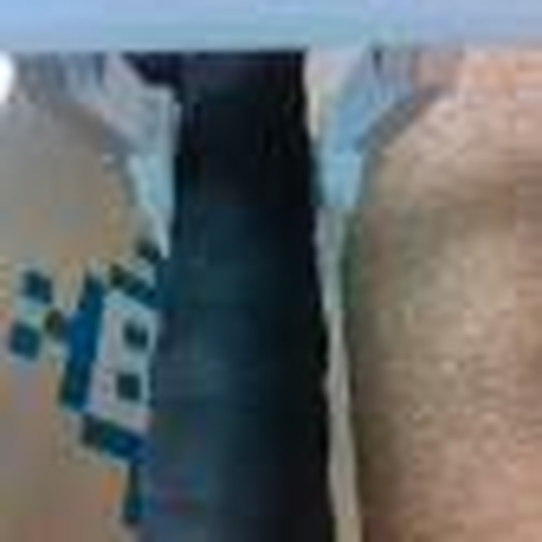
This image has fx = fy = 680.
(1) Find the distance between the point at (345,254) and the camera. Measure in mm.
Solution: 324mm
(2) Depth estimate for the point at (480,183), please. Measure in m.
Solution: 0.293m
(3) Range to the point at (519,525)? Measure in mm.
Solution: 217mm
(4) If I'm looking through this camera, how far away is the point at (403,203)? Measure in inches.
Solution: 12.4in
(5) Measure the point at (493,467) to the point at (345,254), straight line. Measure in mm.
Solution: 125mm
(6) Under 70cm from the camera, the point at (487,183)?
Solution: Yep
